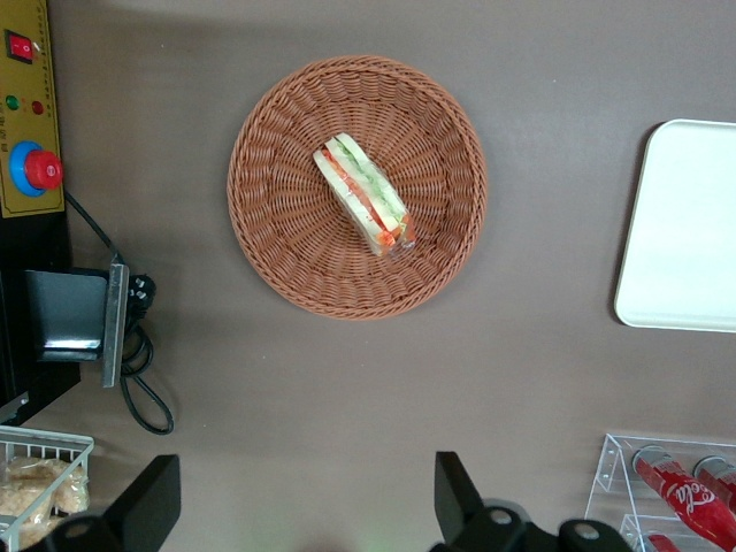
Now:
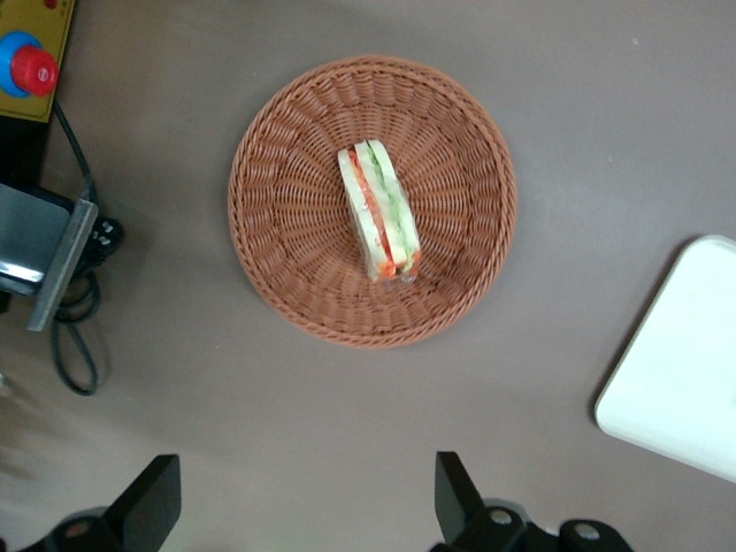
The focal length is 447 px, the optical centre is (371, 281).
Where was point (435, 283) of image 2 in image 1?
[434, 241]
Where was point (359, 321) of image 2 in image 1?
[378, 294]
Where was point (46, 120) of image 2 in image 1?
[62, 208]
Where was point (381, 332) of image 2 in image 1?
[400, 298]
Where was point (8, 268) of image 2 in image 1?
[71, 342]
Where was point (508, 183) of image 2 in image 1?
[468, 132]
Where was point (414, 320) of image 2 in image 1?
[425, 278]
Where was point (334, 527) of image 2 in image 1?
[415, 486]
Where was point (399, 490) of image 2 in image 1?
[463, 436]
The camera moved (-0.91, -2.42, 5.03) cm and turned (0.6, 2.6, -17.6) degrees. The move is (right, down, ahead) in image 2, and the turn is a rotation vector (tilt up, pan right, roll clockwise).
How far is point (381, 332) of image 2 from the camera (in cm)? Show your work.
Same point in image 1: (400, 298)
Lens distortion: small
Without the rotation = (400, 298) rotated by (-0.6, -2.6, 17.6) degrees = (373, 307)
Disparity in y = 307 - 332 = -25 px
Pixels from centre = 307 - 281 = 26 px
Depth = (focal length × move down - pixels from centre × move ahead) / disparity = (447 × (-2.42) - 26 × 5.03) / (-25) = (-1081.74 - 130.78) / (-25) = -1212.52 / (-25) = 48.5 cm
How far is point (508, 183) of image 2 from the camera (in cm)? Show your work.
Same point in image 1: (468, 132)
Lens distortion: small
Without the rotation = (468, 132) rotated by (-0.6, -2.6, 17.6) degrees = (486, 171)
Disparity in x = 486 - 508 = -22 px
Pixels from centre = 486 - 371 = 115 px
Depth = (focal length × move right - pixels from centre × move ahead) / disparity = (447 × (-0.91) - 115 × 5.03) / (-22) = (-406.77 - 578.45) / (-22) = -985.22 / (-22) = 44.8 cm
